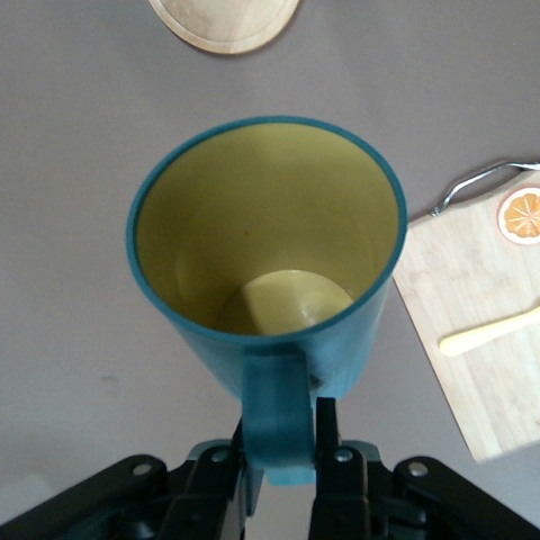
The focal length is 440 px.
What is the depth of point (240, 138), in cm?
14.2
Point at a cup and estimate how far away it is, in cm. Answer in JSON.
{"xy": [268, 225], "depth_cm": 18.1}
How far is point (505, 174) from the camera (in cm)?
43.1
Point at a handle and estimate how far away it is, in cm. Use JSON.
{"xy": [461, 342], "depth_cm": 48.5}
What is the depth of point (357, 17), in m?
0.377
